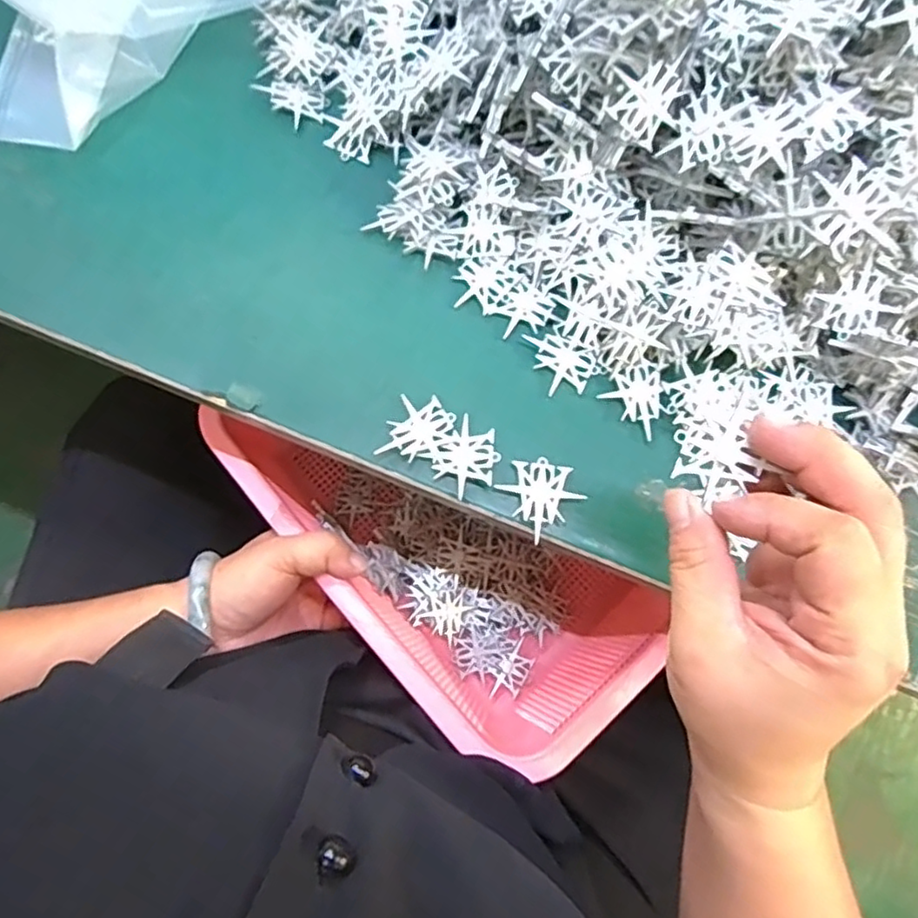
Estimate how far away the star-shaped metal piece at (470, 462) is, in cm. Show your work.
Opposite edges: (466, 414), (460, 500)
True size ≈ 4.2 cm
Size in the image = √((466 - 460)² + (500 - 414)²) = 86 px
Focal length ≈ 640 px
Distance = focal length · true size / size in the image = 640 · 4.2 / 86 = 31.3 cm
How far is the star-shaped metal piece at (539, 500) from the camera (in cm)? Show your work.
Opposite edges: (512, 461), (563, 521)
True size ≈ 3.8 cm
Size in the image = √((563 - 512)² + (521 - 461)²) = 79 px
Distance = focal length · true size / size in the image = 640 · 3.8 / 79 = 30.8 cm
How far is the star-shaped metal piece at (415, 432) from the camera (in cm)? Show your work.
Opposite edges: (436, 396), (407, 460)
True size ≈ 3.4 cm
Size in the image = √((436 - 407)² + (460 - 396)²) = 70 px
Distance = focal length · true size / size in the image = 640 · 3.4 / 70 = 31.1 cm
